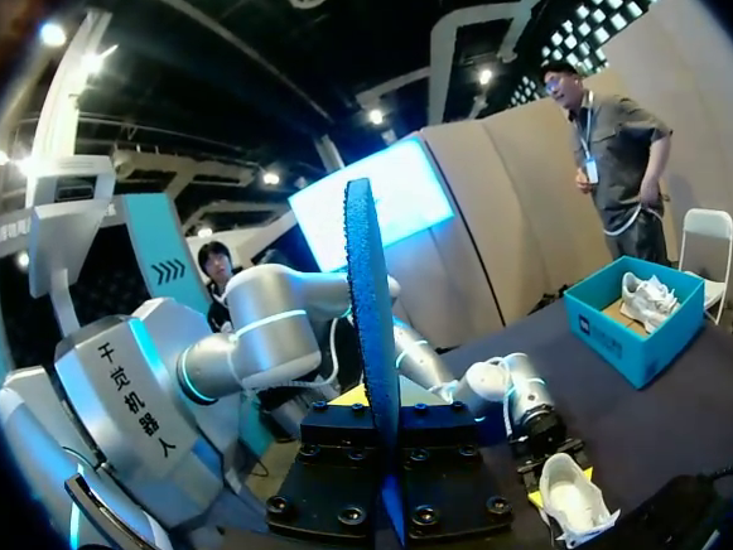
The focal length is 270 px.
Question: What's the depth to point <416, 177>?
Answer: 1.76 meters

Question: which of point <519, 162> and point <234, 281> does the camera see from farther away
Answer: Point <519, 162>

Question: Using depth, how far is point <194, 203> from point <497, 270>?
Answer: 5.30 meters

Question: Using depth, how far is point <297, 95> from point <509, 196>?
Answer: 3.64 meters

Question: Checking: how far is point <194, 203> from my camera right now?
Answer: 4.38 meters

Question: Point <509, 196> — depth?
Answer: 1.96 meters

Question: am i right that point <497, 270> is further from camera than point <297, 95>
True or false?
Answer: False

